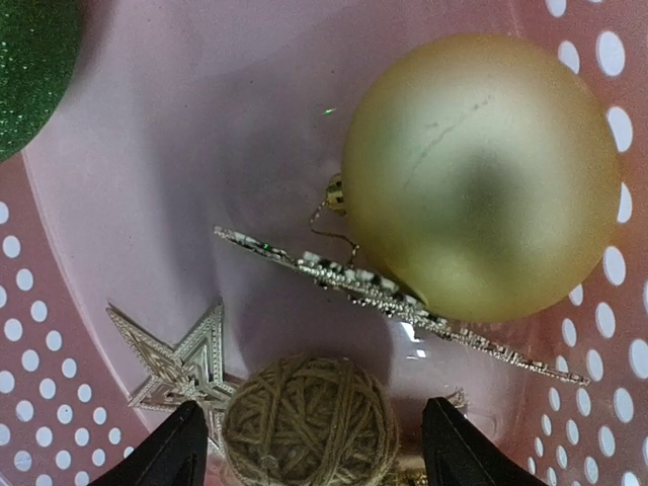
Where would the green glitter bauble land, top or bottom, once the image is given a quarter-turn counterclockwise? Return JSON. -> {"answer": "bottom"}
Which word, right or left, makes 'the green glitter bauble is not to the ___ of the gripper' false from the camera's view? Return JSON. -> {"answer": "left"}
